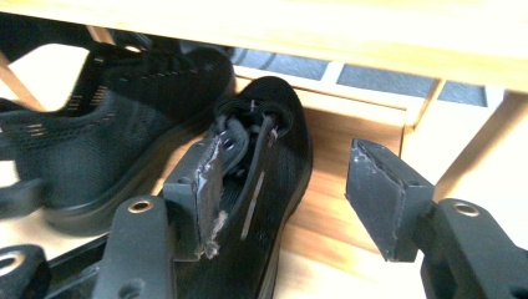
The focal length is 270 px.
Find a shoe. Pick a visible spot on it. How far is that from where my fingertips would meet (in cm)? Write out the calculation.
Where the fingertips would meet: at (284, 165), depth ~ 11.2 cm
Shoe: at (94, 147), depth ~ 20.9 cm
Ahead = object depth - fingertip depth = 20.9 - 11.2 = 9.7 cm
Right of the fingertips ~ -14.1 cm
Down from the fingertips ~ -0.8 cm
Straight-line distance = sqrt(ahead**2 + right**2 + down**2) = sqrt(9.7**2 + (-14.1)**2 + (-0.8)**2) = 17.1 cm
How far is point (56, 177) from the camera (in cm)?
20.1
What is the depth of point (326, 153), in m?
0.288
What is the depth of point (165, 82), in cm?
25.8
